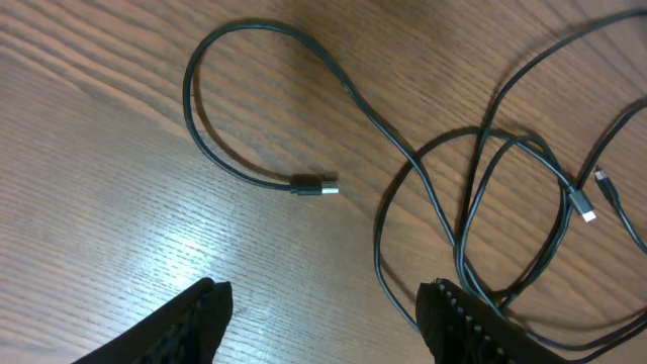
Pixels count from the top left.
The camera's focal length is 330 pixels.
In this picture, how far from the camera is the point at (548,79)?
About 260 mm
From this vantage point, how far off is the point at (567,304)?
About 305 mm
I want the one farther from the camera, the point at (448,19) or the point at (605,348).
The point at (605,348)
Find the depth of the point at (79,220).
About 226 mm
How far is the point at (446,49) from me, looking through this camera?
About 243 mm
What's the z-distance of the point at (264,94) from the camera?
About 229 mm
